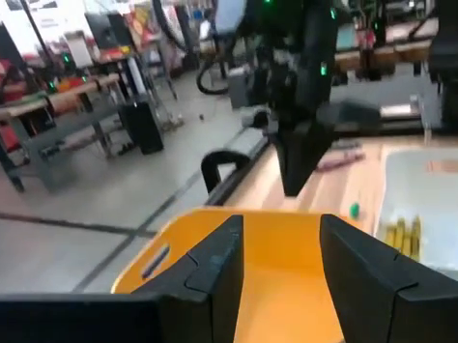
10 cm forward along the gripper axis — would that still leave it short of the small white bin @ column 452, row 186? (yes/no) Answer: yes
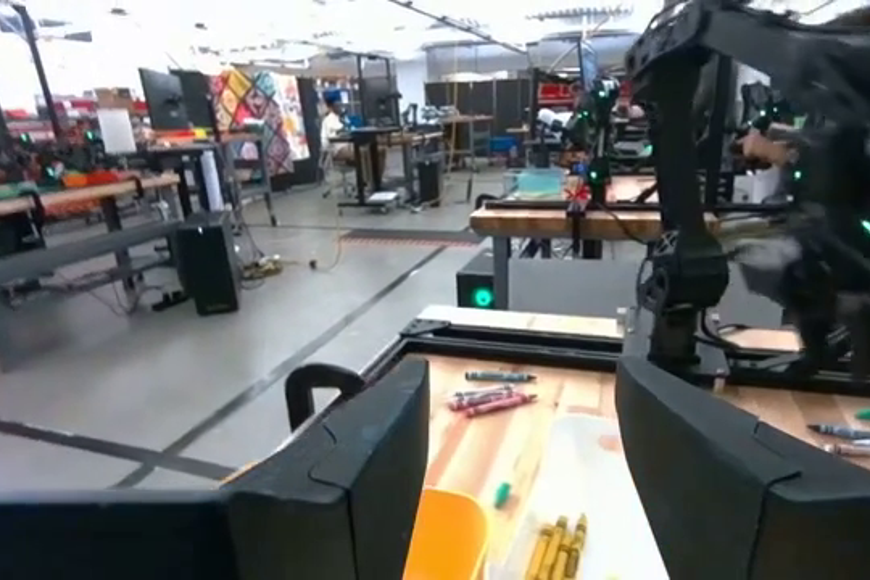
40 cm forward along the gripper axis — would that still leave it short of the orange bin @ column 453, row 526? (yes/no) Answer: no
